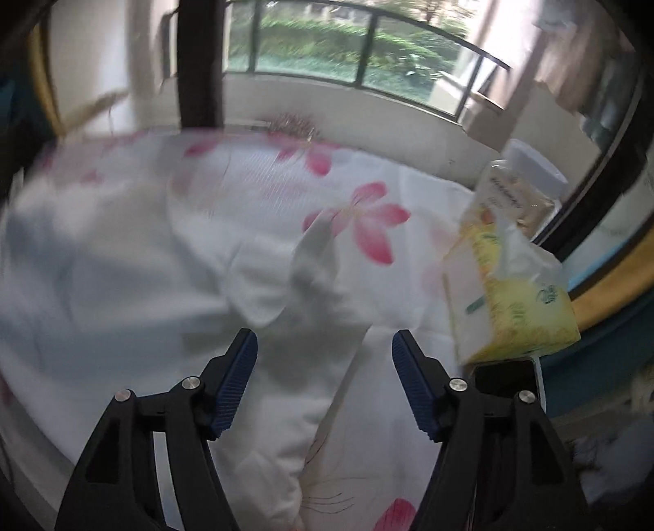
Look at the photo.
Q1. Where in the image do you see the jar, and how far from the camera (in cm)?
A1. (527, 184), 14.6 centimeters

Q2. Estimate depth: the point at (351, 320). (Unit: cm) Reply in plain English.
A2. Somewhere near 16.1 centimeters.

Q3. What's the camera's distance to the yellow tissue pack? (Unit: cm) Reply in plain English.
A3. That's 13.0 centimeters.

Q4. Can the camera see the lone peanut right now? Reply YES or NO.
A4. NO.

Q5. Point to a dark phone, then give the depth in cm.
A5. (506, 378), 13.6 centimeters

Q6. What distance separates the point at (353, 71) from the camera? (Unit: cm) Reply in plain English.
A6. About 126.9 centimeters.

